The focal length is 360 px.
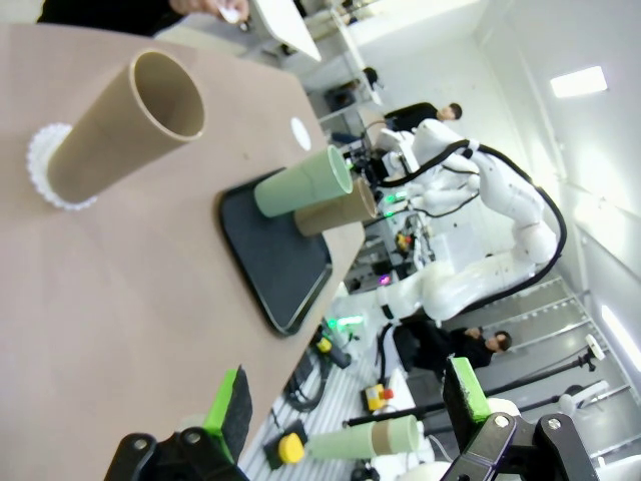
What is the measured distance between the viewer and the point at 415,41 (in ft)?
12.09

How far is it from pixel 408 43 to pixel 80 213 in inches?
167.22

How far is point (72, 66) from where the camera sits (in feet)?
1.07

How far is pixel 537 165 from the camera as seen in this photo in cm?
413.0

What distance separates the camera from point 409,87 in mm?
4363

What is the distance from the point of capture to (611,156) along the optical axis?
2.54m

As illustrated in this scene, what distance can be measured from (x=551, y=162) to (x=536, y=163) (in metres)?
0.40

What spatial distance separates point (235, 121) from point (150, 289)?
409 millimetres

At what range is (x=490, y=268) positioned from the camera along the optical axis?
0.96 m

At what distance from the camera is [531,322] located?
159.64 inches

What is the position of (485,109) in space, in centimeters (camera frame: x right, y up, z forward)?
(215.9, 178.8, 422.1)

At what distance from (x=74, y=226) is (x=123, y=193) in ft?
0.28

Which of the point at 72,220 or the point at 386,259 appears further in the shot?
the point at 386,259

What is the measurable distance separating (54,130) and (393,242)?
260.0 cm

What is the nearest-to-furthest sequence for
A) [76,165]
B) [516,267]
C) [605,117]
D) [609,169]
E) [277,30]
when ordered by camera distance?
[76,165] → [516,267] → [277,30] → [605,117] → [609,169]

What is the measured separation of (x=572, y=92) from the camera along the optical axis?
266.6 centimetres

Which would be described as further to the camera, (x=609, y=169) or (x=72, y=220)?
(x=609, y=169)

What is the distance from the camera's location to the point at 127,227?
1.199ft

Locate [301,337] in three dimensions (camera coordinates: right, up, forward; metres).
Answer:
(-0.033, -0.162, 0.637)

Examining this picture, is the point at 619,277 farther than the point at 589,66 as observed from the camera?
Yes

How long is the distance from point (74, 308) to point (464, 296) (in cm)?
94.5

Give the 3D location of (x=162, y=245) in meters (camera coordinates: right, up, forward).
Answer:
(-0.189, 0.001, 0.409)

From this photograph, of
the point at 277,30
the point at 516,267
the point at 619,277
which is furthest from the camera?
the point at 619,277
